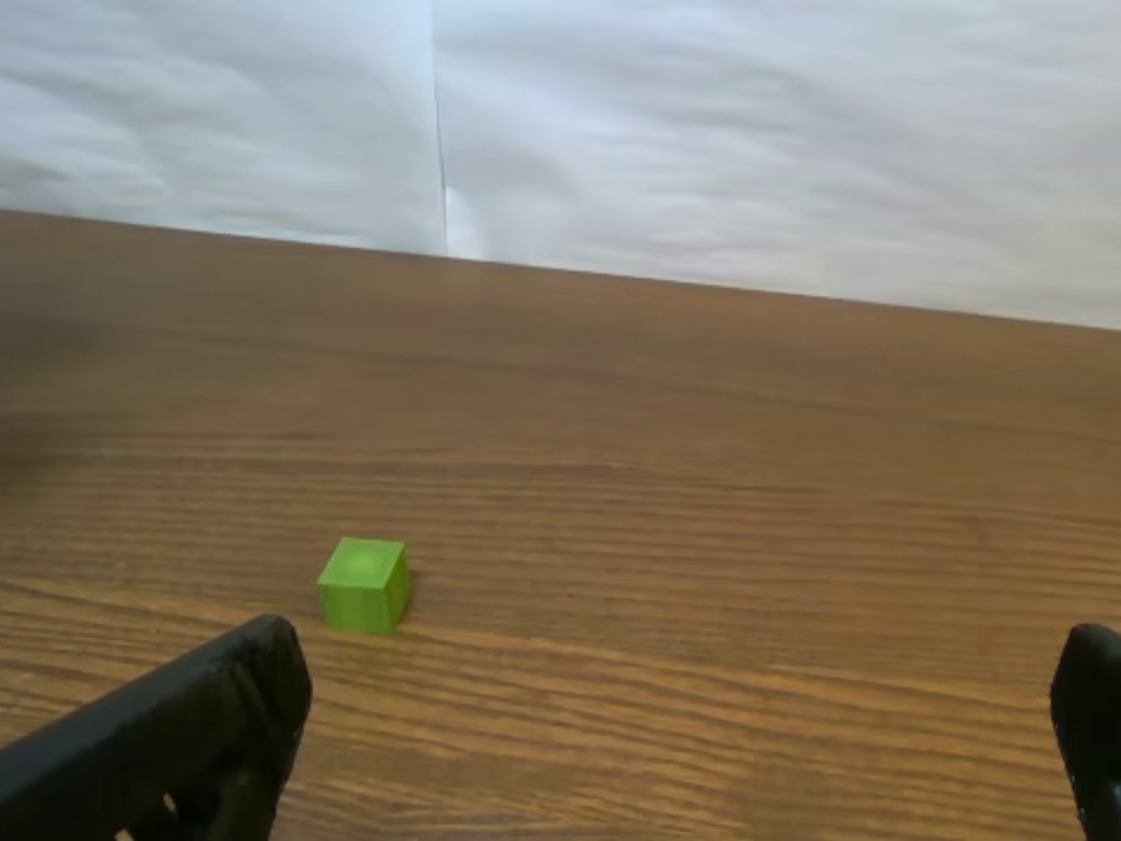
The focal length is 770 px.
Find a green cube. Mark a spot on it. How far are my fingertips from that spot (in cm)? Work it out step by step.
Where the fingertips would meet: pixel (678, 663), depth ~ 9.9 cm
Green cube: pixel (365, 575), depth ~ 30.3 cm
Ahead = object depth - fingertip depth = 30.3 - 9.9 = 20.4 cm
Right of the fingertips ~ -12.4 cm
Down from the fingertips ~ 2.8 cm
Distance = sqrt(ahead**2 + right**2 + down**2) = sqrt(20.4**2 + (-12.4)**2 + 2.8**2) = 24.0 cm
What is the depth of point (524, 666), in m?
0.301
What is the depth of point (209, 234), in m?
0.634
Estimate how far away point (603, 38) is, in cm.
53.5
